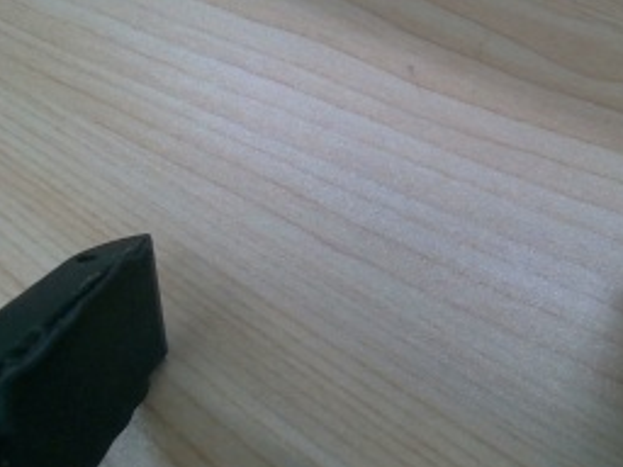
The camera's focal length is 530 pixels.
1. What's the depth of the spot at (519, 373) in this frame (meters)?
0.093m from the camera.
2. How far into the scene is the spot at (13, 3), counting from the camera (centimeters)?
The depth is 14.4cm.
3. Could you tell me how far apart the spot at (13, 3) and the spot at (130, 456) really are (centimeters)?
I get 11.9cm.
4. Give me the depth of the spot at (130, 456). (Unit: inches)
Estimated at 3.7in.
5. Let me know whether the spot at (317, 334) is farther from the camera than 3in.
yes
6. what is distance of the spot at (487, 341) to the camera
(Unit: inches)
It's roughly 3.8in from the lens.
